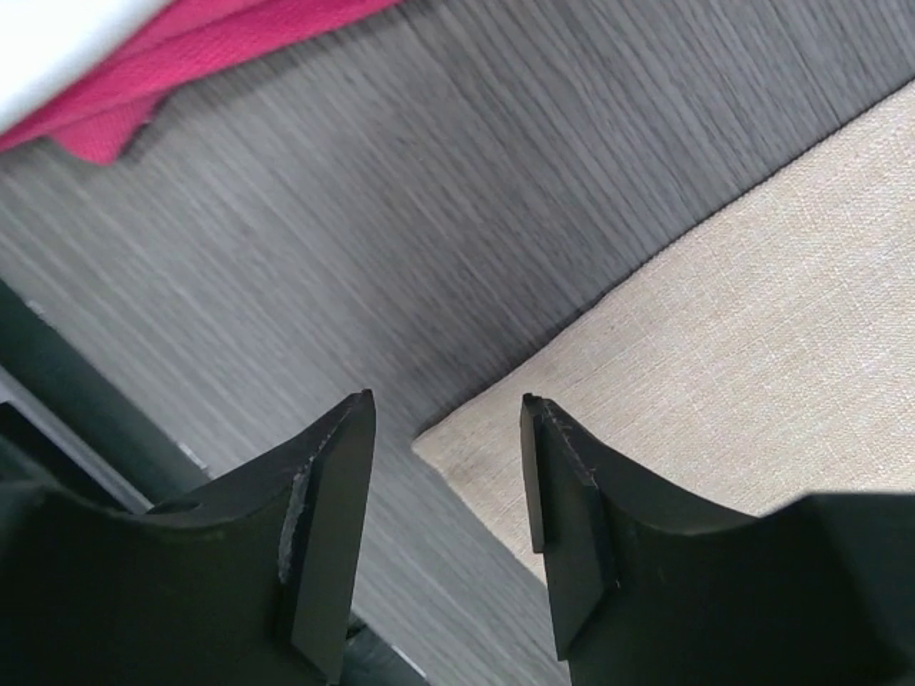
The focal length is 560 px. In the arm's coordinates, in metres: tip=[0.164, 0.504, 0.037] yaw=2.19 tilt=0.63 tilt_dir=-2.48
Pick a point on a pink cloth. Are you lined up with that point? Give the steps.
Pink cloth: pixel (198, 36)
Where the gripper would land if lowered straight down: (451, 391)
Offset right in the image ≈ -0.053 m
Offset up in the image ≈ 0.088 m
Image right, in the arm's axes = (cos(yaw), sin(yaw)) = (cos(2.19), sin(2.19)) = (-0.580, 0.814)
Image up, in the arm's axes = (-sin(yaw), cos(yaw)) = (-0.814, -0.580)
Move = offset right × image right + offset up × image up = -0.053 × (-0.580, 0.814) + 0.088 × (-0.814, -0.580) = (-0.041, -0.094) m
New position = tip + move = (0.164, 0.504) + (-0.041, -0.094) = (0.123, 0.410) m
Length of the move = √((-0.041)² + (-0.094)²) = 0.103 m
Lined up (within 0.02 m)? 0.103 ≥ 0.02, so no
